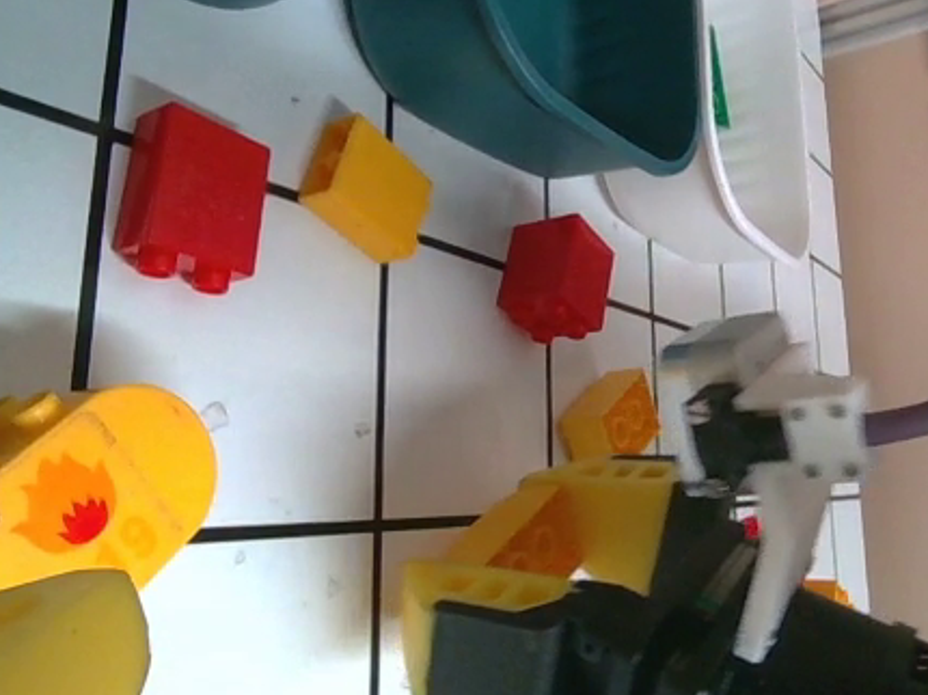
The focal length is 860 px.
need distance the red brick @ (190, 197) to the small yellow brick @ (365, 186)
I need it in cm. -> Around 6.3 cm, point to point.
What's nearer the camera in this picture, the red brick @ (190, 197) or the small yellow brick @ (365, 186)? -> That would be the red brick.
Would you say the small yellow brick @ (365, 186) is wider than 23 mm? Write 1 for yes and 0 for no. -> 1
